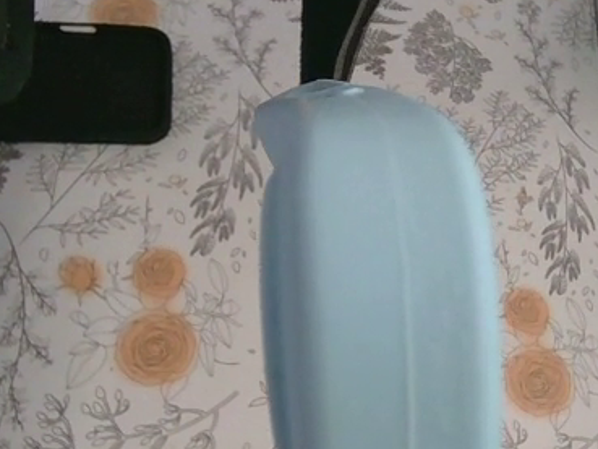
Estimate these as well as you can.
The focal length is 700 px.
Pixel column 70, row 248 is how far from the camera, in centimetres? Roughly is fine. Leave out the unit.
38
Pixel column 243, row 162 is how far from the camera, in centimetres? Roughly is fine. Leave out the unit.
41
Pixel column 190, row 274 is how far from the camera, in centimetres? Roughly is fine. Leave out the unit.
38
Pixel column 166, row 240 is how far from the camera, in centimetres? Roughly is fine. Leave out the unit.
39
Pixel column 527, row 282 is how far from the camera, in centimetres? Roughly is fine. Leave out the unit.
39
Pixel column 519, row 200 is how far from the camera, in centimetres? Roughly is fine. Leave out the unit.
42
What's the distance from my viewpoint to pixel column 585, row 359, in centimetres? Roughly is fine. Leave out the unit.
38
